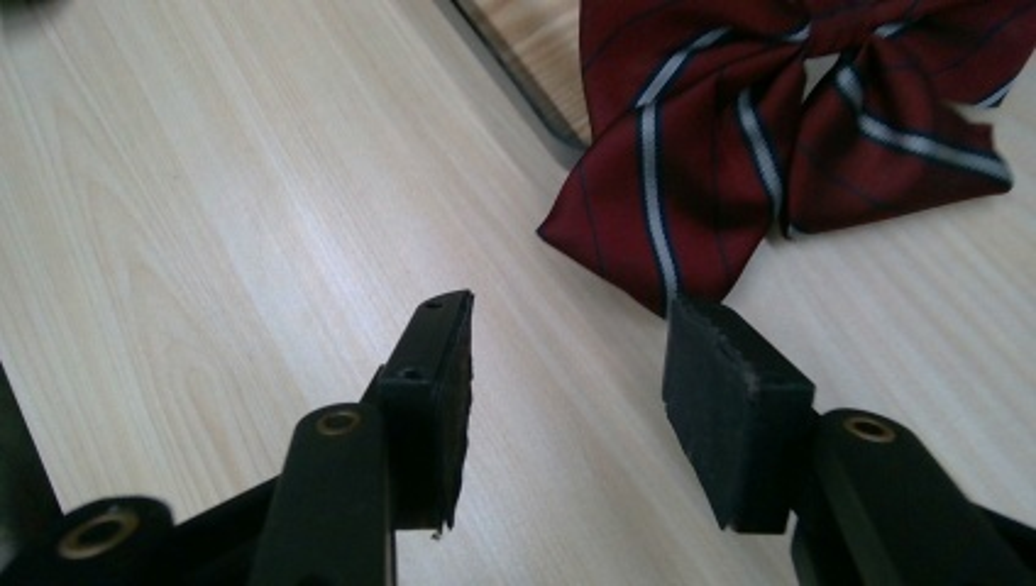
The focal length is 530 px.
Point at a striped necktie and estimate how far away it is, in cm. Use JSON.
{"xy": [729, 152], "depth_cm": 15.5}
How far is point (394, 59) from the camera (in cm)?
20.5
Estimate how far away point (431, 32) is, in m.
0.204
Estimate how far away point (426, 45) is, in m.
0.203
